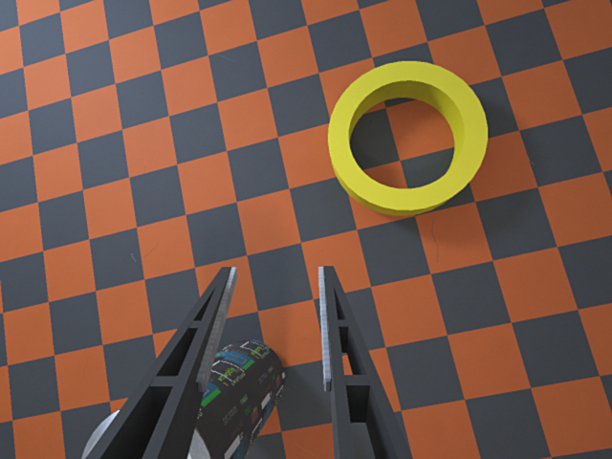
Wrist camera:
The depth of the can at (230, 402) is 15.8 centimeters.
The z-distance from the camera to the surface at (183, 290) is 27.0 centimeters.
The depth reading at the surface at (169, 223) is 27.8 centimeters.
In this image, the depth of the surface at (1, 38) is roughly 32.3 centimeters.
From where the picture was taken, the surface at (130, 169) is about 28.9 centimeters away.
